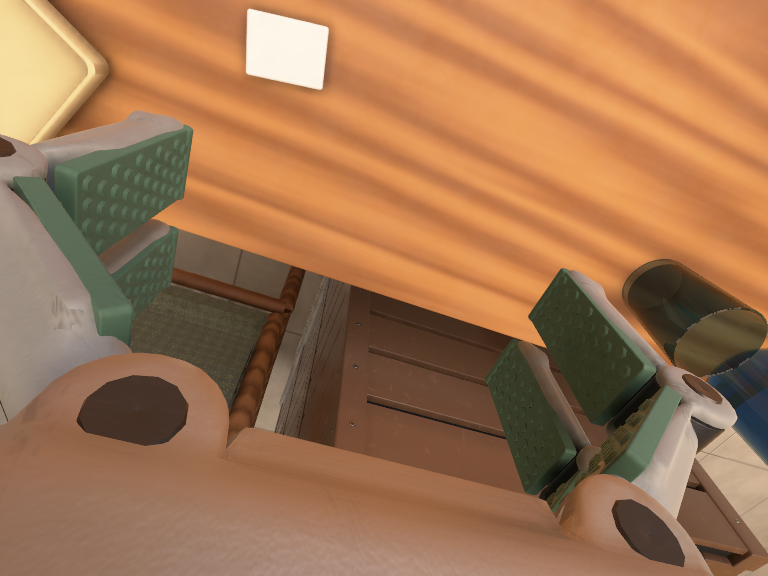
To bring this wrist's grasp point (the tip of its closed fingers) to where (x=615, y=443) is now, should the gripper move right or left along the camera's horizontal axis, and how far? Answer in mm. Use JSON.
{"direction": "right", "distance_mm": 50}

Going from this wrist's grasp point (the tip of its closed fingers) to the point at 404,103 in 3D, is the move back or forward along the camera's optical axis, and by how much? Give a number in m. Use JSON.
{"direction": "forward", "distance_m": 0.180}

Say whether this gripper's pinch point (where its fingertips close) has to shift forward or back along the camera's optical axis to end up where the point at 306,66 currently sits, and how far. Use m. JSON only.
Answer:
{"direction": "forward", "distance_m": 0.160}

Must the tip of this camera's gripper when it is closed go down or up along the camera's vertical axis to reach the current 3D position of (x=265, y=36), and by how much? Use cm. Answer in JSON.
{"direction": "up", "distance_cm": 16.8}

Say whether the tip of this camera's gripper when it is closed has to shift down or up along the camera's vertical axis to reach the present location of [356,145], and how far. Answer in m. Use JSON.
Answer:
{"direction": "up", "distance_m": 0.109}

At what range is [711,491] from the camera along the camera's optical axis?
49.9 cm

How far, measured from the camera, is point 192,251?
3.892 feet

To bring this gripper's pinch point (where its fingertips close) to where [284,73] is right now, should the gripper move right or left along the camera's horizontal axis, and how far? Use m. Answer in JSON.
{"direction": "left", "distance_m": 0.065}

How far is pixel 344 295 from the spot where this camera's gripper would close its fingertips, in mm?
507

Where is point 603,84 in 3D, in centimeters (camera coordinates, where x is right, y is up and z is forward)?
(16.4, 15.2, 30.4)

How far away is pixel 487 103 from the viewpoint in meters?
0.310

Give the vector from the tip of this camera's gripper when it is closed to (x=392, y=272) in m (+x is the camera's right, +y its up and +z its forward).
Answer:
(0.014, 0.010, 0.256)

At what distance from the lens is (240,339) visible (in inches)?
27.64

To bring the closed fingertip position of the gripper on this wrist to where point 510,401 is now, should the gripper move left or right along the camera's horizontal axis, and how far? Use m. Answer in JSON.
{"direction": "right", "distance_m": 0.047}

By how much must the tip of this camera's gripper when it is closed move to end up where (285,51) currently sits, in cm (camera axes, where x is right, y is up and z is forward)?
(-6.2, 16.0, 15.5)

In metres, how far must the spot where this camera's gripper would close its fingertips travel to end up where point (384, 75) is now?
0.228

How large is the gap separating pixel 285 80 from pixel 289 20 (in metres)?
0.037

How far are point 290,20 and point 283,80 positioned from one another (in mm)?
37

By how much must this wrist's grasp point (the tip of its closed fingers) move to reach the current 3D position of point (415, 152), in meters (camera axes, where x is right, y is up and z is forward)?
(0.031, 0.105, 0.199)

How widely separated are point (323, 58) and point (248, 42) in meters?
0.052
